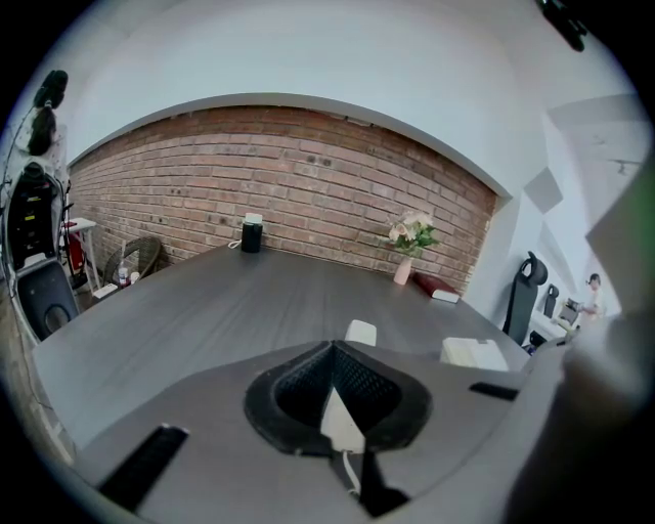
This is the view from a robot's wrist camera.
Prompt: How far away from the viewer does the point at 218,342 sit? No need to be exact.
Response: Approximately 195 millimeters.

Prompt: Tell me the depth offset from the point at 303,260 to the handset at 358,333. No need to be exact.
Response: Depth difference is -430 millimeters.

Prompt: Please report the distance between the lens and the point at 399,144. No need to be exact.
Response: Roughly 594 millimeters.

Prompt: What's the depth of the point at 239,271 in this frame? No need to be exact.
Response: 428 millimeters from the camera.

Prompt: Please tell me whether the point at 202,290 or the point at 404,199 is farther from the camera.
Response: The more distant is the point at 404,199.

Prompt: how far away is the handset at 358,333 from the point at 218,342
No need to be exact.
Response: ~228 millimeters

